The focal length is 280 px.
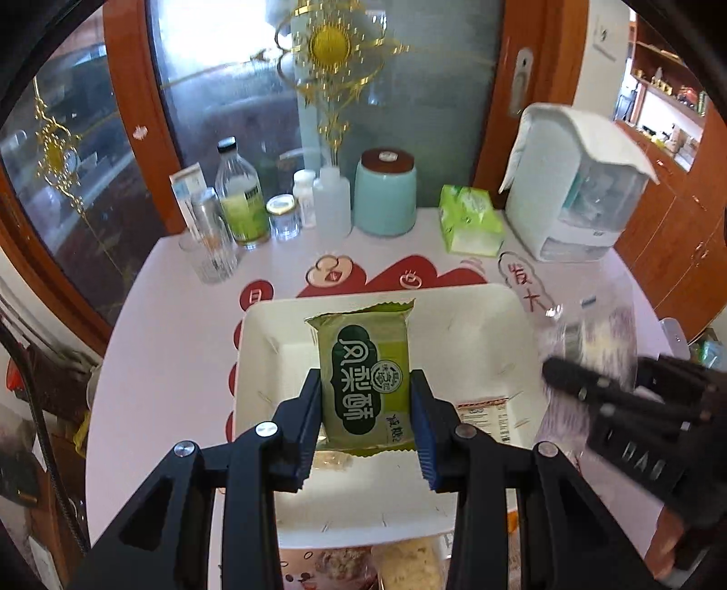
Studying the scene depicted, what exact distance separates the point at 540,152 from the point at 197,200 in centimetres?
59.0

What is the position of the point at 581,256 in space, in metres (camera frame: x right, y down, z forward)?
(0.469, -0.109, 0.452)

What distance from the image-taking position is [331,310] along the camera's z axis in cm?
31.0

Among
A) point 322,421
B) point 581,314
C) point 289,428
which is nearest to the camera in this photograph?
point 289,428

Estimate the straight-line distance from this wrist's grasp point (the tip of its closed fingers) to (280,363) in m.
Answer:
0.237

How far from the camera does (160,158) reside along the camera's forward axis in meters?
0.367

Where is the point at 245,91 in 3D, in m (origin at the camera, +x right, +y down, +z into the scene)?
(-0.194, -0.361, 0.331)

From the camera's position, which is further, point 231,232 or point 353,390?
point 231,232

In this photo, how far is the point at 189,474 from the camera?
5.1 centimetres

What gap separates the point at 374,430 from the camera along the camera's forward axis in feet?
0.332

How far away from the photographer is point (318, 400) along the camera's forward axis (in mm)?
100

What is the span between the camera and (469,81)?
13.96 inches

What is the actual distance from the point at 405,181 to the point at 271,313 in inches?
11.15

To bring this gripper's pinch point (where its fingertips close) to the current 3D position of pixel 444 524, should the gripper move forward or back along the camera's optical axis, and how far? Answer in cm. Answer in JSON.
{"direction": "forward", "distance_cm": 5.0}

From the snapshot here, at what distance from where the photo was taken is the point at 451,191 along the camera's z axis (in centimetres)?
47.4

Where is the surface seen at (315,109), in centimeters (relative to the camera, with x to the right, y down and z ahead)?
(-7.9, -33.9, 38.6)

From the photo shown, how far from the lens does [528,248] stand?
464 mm

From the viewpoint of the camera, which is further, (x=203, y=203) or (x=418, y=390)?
(x=203, y=203)

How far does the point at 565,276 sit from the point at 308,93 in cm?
57.6

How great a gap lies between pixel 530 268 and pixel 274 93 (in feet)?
1.799

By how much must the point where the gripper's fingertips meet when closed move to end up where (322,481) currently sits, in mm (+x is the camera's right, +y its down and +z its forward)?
(-42, 152, 127)

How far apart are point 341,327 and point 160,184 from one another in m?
0.551

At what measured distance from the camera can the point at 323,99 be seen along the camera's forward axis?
1.215 feet

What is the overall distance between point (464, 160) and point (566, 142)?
24.7 cm

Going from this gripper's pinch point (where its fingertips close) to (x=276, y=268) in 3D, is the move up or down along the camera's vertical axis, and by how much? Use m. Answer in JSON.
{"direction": "up", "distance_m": 0.099}

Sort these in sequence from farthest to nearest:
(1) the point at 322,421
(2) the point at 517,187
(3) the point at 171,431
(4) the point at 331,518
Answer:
(2) the point at 517,187
(3) the point at 171,431
(4) the point at 331,518
(1) the point at 322,421

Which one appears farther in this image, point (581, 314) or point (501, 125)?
point (501, 125)
